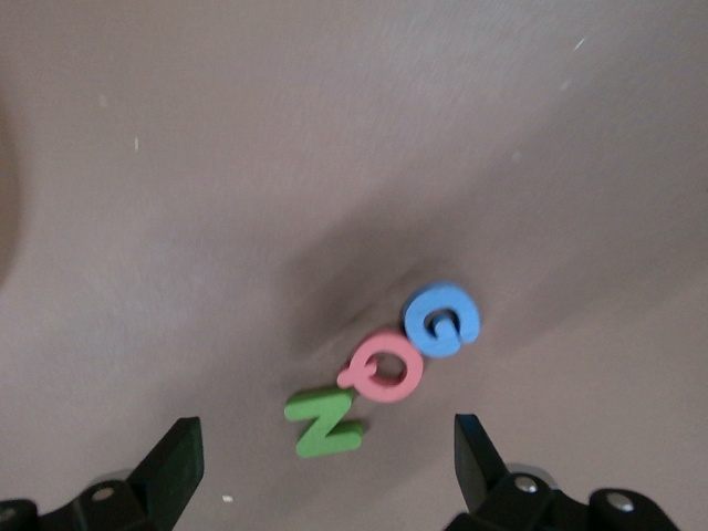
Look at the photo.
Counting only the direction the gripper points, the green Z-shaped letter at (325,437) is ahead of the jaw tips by 1.4 in.
